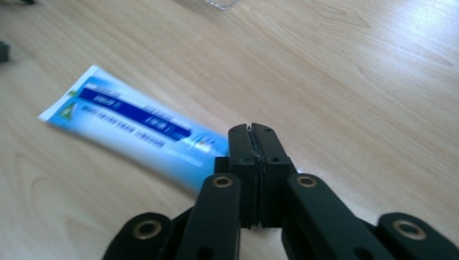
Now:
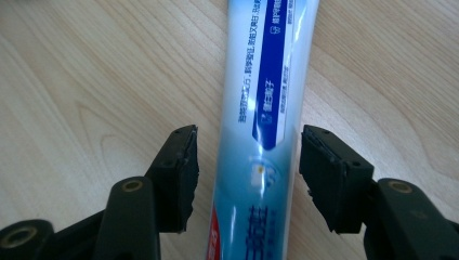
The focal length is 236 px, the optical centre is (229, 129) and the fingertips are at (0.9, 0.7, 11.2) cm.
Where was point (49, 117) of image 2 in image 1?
out of view
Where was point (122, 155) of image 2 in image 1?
[52, 196]
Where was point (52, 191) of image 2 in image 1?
out of view
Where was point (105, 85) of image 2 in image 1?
[46, 136]
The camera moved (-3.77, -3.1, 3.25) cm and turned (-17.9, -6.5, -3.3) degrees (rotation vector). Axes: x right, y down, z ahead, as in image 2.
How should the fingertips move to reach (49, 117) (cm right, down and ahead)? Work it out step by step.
Same point in image 1: out of view, so can't triangulate
Estimated depth ≈ 15.9 cm
Right of the camera = (x − centre x) × depth ÷ focal length = (49 − 229) × 15.9 ÷ 236 = -12.1 cm
Down from the camera = (y − centre y) × depth ÷ focal length = (117 − 129) × 15.9 ÷ 236 = -0.8 cm
From the fingertips = (right, down, depth) − fingertips = (-12.1, -0.8, 15.9) − (0.9, 0.7, 11.2) = (-13.0, -1.5, 4.7) cm
Would the fingertips close on that exact spot? no
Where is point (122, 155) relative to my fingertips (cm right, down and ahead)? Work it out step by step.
Same point in image 1: (52, 196)
Lens distortion: small
Corrected for the turn = (52, 196) rotated by (17.9, 6.5, 3.3) degrees = (94, 110)
Parallax in y = 110 − 155 = -45 px
Pixels from centre = 110 − 129 = -19 px
Depth = (focal length × move down − pixels from centre × move ahead) ÷ parallax = (236 × (-3.1) − (-19) × 3.25) ÷ (-45) = (-731.6 − (-61.75)) ÷ (-45) = -669.85 ÷ (-45) = 14.9 cm
Right of the camera = (x − centre x) × depth ÷ focal length = (122 − 229) × 14.9 ÷ 236 = -6.8 cm
Down from the camera = (y − centre y) × depth ÷ focal length = (155 − 129) × 14.9 ÷ 236 = 1.6 cm
From the fingertips = (right, down, depth) − fingertips = (-6.8, 1.6, 14.9) − (0.9, 0.7, 11.2) = (-7.7, 0.9, 3.7) cm
Would the fingertips close on that exact spot? no
